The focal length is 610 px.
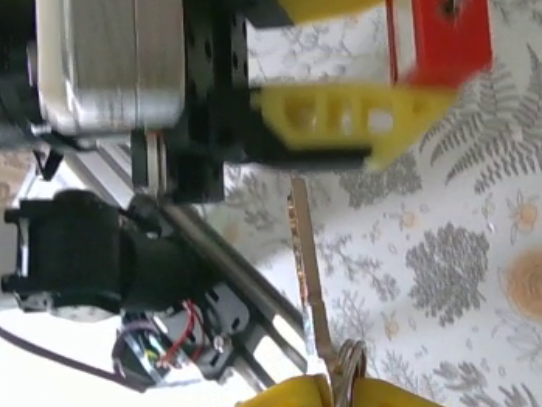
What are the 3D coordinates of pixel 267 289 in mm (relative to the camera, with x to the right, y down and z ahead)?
(-2, 66, 474)

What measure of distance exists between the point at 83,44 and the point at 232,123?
64mm

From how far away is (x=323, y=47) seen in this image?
481mm

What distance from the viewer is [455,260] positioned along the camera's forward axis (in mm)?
373

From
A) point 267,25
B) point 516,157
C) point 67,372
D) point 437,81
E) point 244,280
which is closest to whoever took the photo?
point 437,81

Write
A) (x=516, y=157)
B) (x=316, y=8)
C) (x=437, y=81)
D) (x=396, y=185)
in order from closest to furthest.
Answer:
(x=437, y=81) → (x=316, y=8) → (x=516, y=157) → (x=396, y=185)

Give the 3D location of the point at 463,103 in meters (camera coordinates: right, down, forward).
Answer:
(0.127, -0.066, 0.389)

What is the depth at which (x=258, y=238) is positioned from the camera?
48.9cm

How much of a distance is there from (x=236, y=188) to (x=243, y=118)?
340 mm

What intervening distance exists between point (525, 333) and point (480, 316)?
0.03m

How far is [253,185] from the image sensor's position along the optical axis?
0.50 meters

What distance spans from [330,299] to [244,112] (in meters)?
0.28

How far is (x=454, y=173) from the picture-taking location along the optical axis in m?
0.39

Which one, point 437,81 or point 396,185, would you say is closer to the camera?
point 437,81

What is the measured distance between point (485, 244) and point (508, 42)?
132 mm

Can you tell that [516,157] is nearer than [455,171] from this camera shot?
Yes

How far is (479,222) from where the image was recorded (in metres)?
0.37

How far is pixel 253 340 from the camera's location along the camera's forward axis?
473mm

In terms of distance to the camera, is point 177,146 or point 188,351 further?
point 188,351

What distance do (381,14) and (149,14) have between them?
14.23 inches

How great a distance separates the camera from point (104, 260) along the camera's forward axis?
0.44 meters

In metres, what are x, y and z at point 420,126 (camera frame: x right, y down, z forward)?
(0.046, -0.024, 0.184)

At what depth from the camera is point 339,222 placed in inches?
17.29
